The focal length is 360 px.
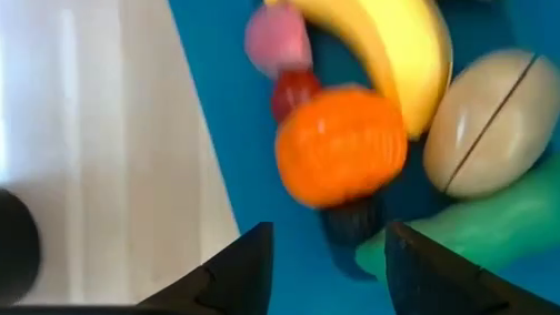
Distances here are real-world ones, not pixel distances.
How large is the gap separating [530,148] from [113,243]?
212 millimetres

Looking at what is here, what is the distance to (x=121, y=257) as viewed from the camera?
212 mm

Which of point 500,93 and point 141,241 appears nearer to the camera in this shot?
point 500,93

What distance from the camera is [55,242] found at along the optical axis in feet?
0.75

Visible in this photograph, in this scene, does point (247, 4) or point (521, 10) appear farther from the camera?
point (247, 4)

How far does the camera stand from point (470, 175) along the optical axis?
4.70 inches

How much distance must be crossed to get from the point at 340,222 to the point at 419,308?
67 millimetres

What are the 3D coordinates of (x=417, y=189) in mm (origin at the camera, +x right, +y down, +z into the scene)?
(59, 14, 152)

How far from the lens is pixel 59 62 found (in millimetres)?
228

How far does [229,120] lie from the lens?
0.19m

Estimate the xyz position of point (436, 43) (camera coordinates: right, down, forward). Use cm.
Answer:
(5.6, -4.1, 12.8)

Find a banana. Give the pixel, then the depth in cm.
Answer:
[390, 23], 12.9 cm

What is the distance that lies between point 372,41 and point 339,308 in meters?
0.12

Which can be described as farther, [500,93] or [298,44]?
[298,44]

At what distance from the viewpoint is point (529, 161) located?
0.11 meters

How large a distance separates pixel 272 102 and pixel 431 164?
0.07m

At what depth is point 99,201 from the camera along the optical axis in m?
0.22

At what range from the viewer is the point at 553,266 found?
0.443 ft
